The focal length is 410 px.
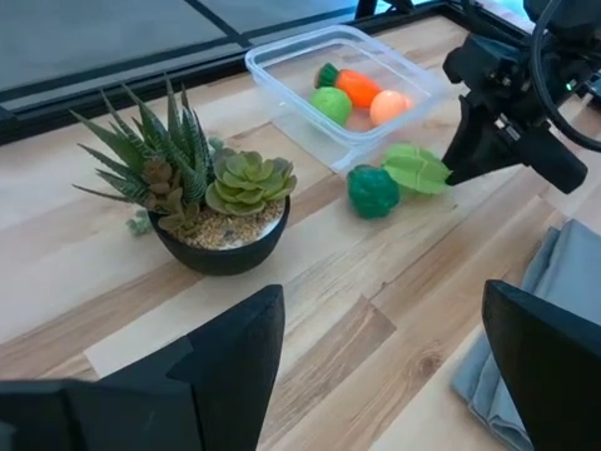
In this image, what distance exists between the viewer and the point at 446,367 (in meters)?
0.305

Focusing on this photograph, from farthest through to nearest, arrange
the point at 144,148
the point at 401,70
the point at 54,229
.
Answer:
1. the point at 401,70
2. the point at 54,229
3. the point at 144,148

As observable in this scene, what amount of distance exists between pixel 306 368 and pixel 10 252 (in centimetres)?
24.2

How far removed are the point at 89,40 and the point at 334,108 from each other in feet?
7.025

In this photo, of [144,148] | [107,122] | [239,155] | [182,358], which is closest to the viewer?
[182,358]

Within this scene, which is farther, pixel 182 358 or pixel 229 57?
pixel 229 57

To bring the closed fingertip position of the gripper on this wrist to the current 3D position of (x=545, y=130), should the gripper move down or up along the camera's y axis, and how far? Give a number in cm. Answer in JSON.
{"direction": "up", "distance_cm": 9.7}

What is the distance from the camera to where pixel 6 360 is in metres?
0.282

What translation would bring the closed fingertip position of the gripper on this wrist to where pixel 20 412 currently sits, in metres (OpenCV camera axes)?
(-0.047, -0.003, -0.068)

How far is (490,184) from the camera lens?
0.447 m

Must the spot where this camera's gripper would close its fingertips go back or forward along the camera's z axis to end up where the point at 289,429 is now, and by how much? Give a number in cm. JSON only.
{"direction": "forward", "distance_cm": 16.1}

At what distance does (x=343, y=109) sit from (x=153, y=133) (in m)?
0.237

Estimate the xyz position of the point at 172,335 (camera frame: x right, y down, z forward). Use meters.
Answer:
(-0.091, 0.079, 0.302)

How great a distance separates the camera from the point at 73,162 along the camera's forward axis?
39.5 centimetres

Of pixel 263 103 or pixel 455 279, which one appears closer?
pixel 455 279

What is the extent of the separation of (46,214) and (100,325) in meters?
0.117

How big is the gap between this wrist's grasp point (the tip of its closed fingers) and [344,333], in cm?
21.8

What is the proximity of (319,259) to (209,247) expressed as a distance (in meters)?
0.109

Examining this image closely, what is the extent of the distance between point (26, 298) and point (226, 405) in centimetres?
30.0

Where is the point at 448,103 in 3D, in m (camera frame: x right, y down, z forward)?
(0.205, -0.169, 0.543)

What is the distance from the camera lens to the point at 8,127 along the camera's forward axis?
15.41 inches

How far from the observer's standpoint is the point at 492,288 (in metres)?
0.096

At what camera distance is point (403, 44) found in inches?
25.10

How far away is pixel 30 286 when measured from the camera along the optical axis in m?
0.315

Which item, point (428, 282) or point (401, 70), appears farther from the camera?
point (401, 70)

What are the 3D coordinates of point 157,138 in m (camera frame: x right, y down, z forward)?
(-0.091, -0.056, 0.271)

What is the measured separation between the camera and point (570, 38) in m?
0.284
